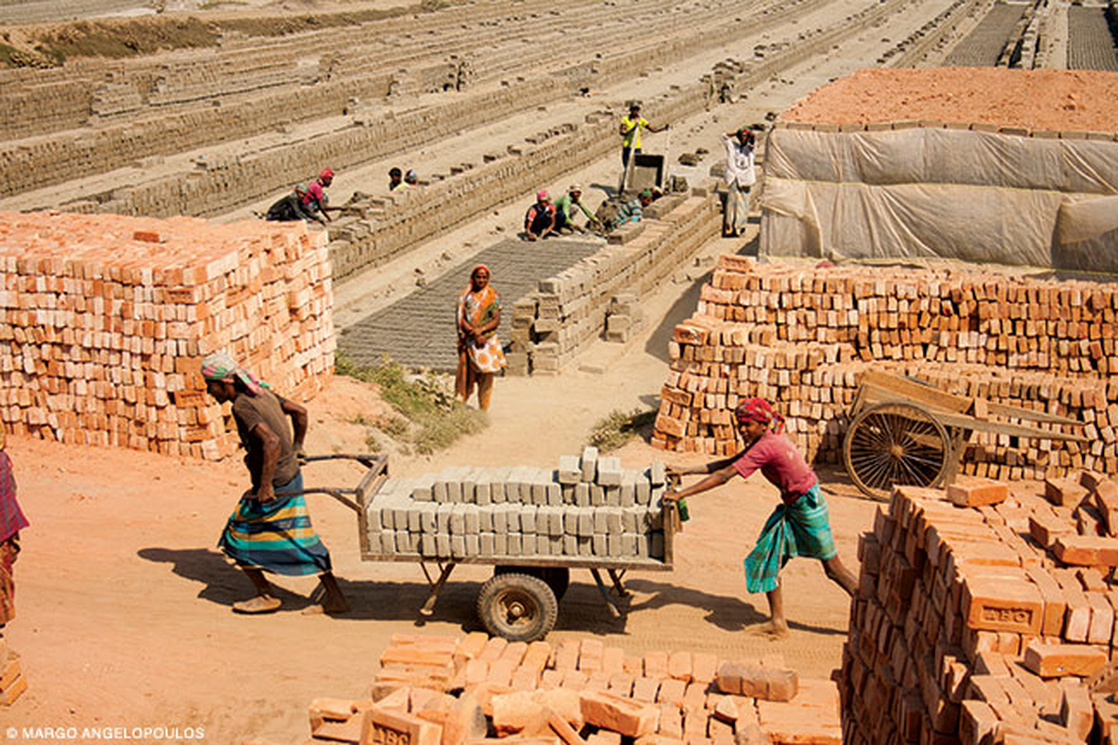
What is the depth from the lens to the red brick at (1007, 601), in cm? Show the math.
Edges: (962, 606), (1044, 606)
True size parallel to the image plane ≈ 37.7 cm
Apparent size = 1044 - 962 = 82 px
Focal length ≈ 1230 px
Distance from the camera = focal length * true size / apparent size = 1230 * 37.7 / 82 = 565.5 cm
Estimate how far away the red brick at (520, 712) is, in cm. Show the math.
Edges: (491, 712), (541, 712)
True size parallel to the image plane ≈ 22.9 cm
Apparent size = 541 - 491 = 50 px
Distance from the camera = focal length * true size / apparent size = 1230 * 22.9 / 50 = 563.3 cm
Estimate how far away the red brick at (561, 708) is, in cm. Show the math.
Edges: (538, 691), (584, 720)
True size parallel to the image plane ≈ 24.9 cm
Apparent size = sqrt((584 - 538)^2 + (720 - 691)^2) = 54 px
Distance from the camera = focal length * true size / apparent size = 1230 * 24.9 / 54 = 567.2 cm
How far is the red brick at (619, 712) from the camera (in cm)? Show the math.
Edges: (580, 703), (657, 726)
True size parallel to the image plane ≈ 37.0 cm
Apparent size = sqrt((657 - 580)^2 + (726 - 703)^2) = 80 px
Distance from the camera = focal length * true size / apparent size = 1230 * 37.0 / 80 = 568.9 cm
